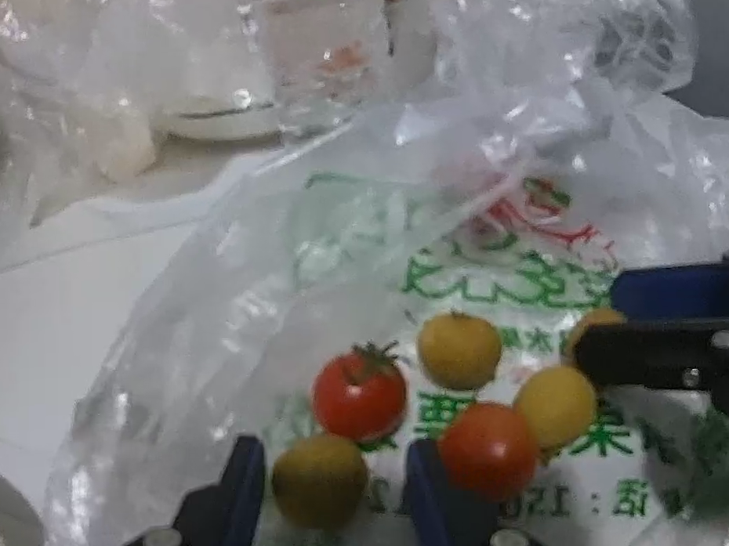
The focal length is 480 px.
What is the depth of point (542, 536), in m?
0.117
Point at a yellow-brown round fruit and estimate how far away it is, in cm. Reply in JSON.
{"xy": [460, 348], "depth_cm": 14.3}
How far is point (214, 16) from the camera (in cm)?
21.6
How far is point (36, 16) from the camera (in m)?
0.176
